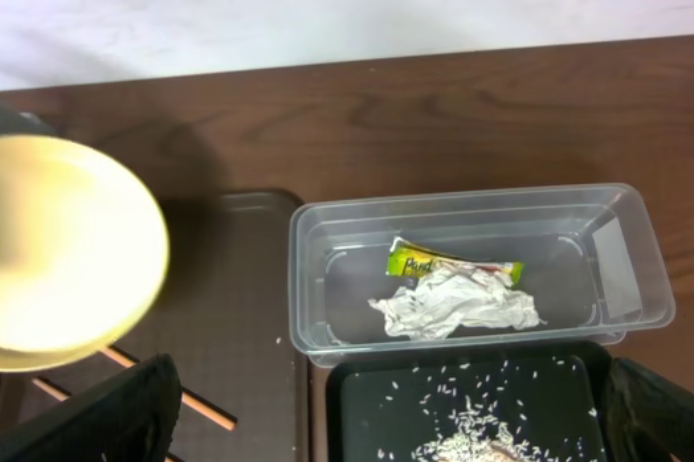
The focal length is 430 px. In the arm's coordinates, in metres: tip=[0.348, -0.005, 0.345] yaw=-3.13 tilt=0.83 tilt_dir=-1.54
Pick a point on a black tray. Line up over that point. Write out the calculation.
Black tray: at (362, 396)
Where the gripper would land: (394, 411)
Gap right in the image ~ -0.032 m
Gap up in the image ~ 0.013 m
Image right, in the arm's axes = (cos(yaw), sin(yaw)) = (cos(-3.13), sin(-3.13)) = (-1.000, -0.012)
Image up, in the arm's axes = (-sin(yaw), cos(yaw)) = (0.012, -1.000)
Move = gap right * image right + gap up * image up = -0.032 * (-1.000, -0.012) + 0.013 * (0.012, -1.000) = (0.032, -0.013) m
New position = tip + move = (0.348, -0.005) + (0.032, -0.013) = (0.380, -0.018) m
Distance to move = sqrt(0.032**2 + (-0.013)**2) = 0.035 m
Lined up before the move (within 0.02 m)? 0.035 >= 0.02, so no
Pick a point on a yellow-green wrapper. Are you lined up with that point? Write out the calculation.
Yellow-green wrapper: at (449, 265)
Where the gripper would land: (394, 411)
Gap right in the image ~ 0.058 m
Gap up in the image ~ 0.139 m
Image right, in the arm's axes = (cos(yaw), sin(yaw)) = (cos(-3.13), sin(-3.13)) = (-1.000, -0.012)
Image up, in the arm's axes = (-sin(yaw), cos(yaw)) = (0.012, -1.000)
Move = gap right * image right + gap up * image up = 0.058 * (-1.000, -0.012) + 0.139 * (0.012, -1.000) = (-0.056, -0.140) m
New position = tip + move = (0.348, -0.005) + (-0.056, -0.140) = (0.292, -0.145) m
Distance to move = sqrt((-0.056)**2 + (-0.140)**2) = 0.151 m
Lined up (within 0.02 m)? 0.151 >= 0.02, so no
